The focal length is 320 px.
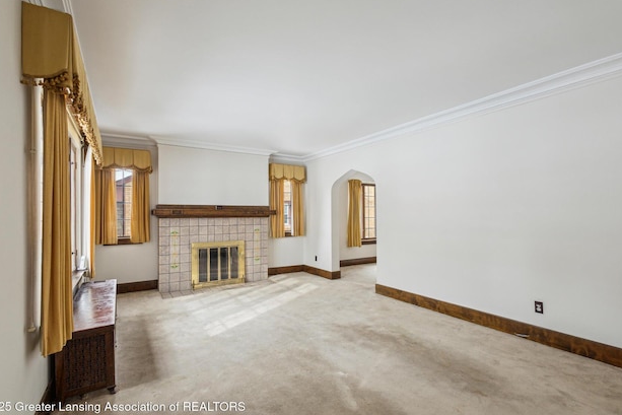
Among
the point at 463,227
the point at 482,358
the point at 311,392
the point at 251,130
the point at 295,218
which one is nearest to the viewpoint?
the point at 311,392

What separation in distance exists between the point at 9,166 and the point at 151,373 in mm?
1979

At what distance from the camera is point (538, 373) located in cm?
267

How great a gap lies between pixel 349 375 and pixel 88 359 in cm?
199

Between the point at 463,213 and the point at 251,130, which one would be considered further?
the point at 251,130

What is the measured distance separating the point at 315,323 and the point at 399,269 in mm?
1726

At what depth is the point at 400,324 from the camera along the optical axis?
385 centimetres

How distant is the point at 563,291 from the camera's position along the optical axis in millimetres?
3167

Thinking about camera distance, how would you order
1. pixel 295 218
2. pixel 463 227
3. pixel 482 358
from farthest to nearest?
pixel 295 218, pixel 463 227, pixel 482 358

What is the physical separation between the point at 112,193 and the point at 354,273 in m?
4.96

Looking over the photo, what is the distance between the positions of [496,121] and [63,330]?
4.41 metres

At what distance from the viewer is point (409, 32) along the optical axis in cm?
238

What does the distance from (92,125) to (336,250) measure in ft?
15.4

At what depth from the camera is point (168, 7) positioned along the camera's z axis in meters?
2.06

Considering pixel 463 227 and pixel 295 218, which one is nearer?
pixel 463 227

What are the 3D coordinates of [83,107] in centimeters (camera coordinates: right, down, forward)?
(-157, -69, 219)

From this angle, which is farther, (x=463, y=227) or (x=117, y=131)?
(x=117, y=131)

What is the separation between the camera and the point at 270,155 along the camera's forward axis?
6.86 m

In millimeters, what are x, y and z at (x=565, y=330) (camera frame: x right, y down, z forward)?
(2486, 1200, 3134)

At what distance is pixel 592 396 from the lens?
2352mm

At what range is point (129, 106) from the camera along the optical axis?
3872mm

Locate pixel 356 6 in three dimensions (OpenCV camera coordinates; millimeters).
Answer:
(294, -1295, 2069)

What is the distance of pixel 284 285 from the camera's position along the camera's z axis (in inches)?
233
